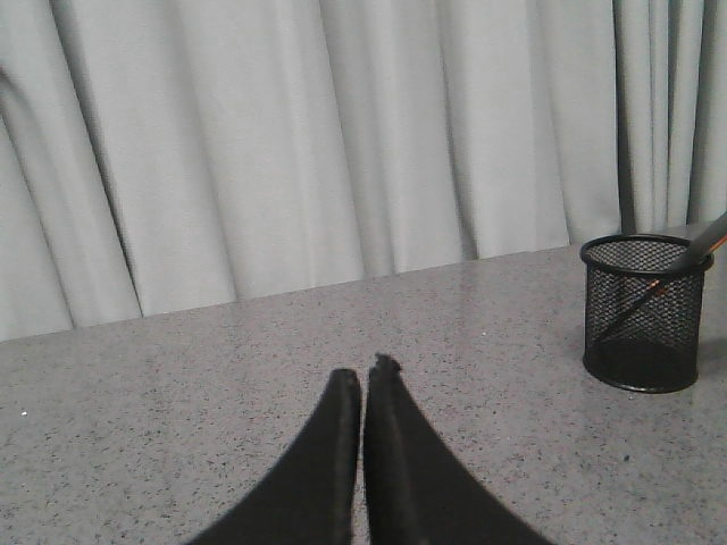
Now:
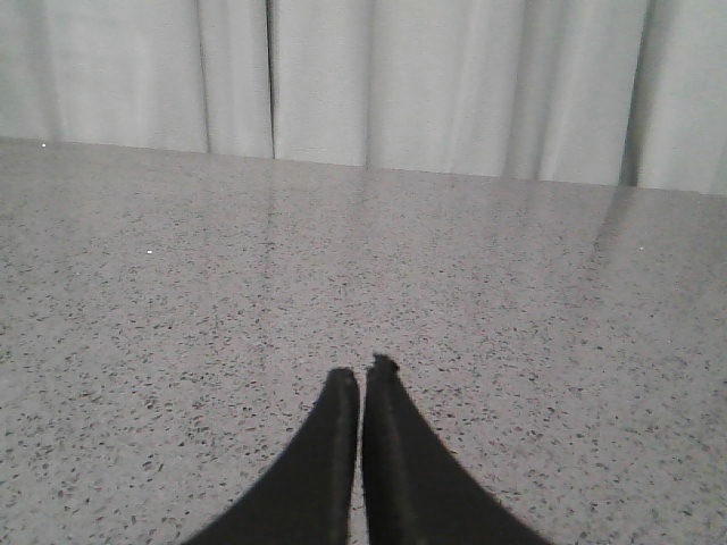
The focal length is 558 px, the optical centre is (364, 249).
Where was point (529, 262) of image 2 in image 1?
hidden
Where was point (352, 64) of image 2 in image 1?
[200, 214]
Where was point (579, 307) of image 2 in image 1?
[438, 419]
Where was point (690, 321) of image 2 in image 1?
[528, 406]
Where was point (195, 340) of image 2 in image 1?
out of view
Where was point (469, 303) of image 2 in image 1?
hidden
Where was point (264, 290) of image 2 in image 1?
[146, 495]
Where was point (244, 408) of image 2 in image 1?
out of view
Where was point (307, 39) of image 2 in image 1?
[150, 203]
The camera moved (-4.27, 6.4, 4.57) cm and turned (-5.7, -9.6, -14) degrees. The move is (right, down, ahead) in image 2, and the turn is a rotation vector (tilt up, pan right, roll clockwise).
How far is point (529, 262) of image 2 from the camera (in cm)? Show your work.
Same point in image 1: hidden, so can't triangulate
Depth: about 42.2 cm
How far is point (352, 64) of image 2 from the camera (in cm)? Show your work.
Same point in image 1: (200, 214)
Lens distortion: small
Without the rotation = (200, 214) rotated by (5.7, 9.6, 14) degrees = (315, 133)
Parallax in y = 133 - 64 = 69 px
Pixels from centre = 133 - 249 = -116 px
Depth = (focal length * move down - pixels from centre * move ahead) / parallax = (558 * 6.4 - (-116) * 4.57) / 69 = (3571.2 - (-530.12)) / 69 = 4101.32 / 69 = 59.4 cm
